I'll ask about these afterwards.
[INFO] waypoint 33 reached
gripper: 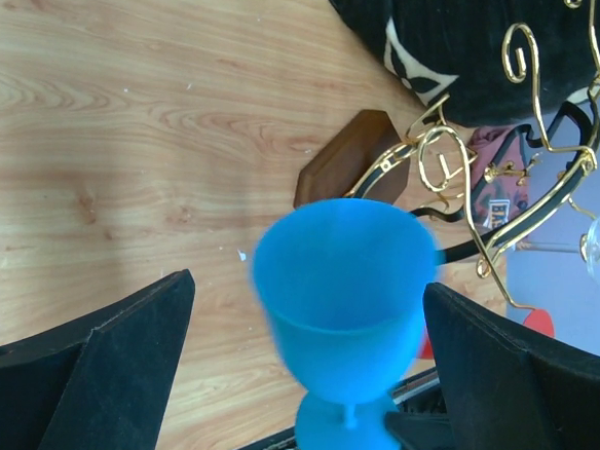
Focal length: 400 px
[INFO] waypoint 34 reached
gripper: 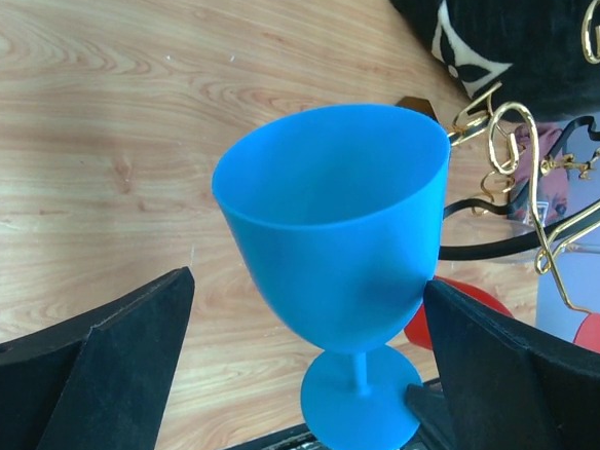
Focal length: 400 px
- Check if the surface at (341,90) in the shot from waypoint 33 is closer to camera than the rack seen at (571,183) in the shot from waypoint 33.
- No
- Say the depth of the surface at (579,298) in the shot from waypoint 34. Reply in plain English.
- 79.1 centimetres or so.
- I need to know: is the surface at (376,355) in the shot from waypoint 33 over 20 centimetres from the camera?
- No
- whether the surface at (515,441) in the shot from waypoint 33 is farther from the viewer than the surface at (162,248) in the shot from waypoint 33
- No
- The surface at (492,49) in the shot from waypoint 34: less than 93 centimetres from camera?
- Yes
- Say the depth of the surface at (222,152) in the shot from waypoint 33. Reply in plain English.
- Roughly 44.8 centimetres from the viewpoint.
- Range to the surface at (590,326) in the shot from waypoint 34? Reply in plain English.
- The depth is 31.0 centimetres.
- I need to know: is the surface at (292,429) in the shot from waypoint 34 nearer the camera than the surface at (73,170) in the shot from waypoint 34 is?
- No
